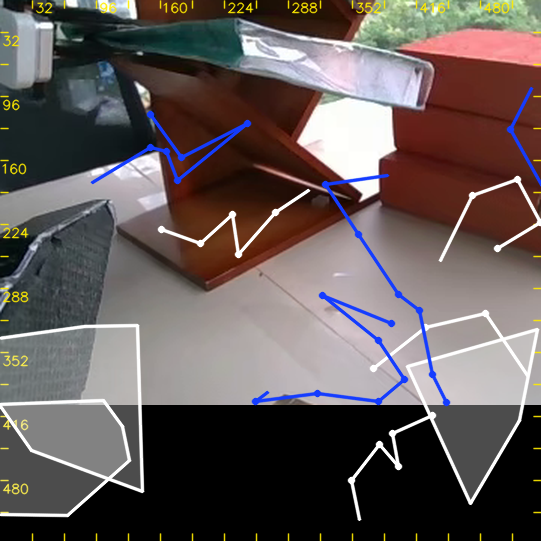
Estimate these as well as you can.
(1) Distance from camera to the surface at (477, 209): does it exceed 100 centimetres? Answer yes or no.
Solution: No.
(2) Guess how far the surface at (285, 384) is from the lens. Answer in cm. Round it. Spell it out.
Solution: Thirty-seven centimetres.
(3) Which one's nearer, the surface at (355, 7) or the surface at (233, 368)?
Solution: The surface at (233, 368).
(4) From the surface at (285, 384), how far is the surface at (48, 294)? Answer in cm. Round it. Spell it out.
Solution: Thirty-one centimetres.
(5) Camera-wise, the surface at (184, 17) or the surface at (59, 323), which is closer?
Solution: The surface at (59, 323).
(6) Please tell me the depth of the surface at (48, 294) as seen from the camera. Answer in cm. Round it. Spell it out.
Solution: Eight centimetres.
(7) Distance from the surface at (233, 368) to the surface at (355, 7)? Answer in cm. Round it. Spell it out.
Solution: Thirty-one centimetres.
